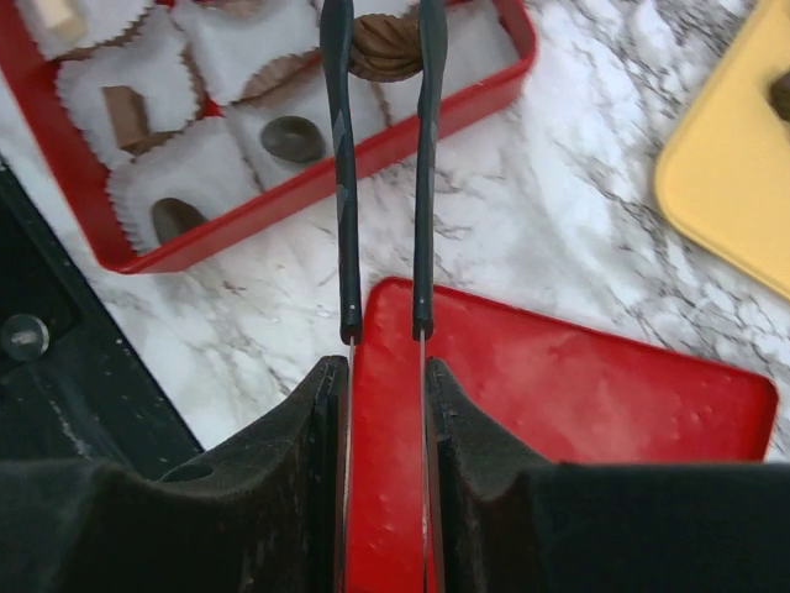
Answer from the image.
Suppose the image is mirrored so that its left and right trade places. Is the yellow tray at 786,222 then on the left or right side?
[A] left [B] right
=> [A] left
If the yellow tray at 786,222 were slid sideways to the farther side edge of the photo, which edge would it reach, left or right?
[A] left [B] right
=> [A] left
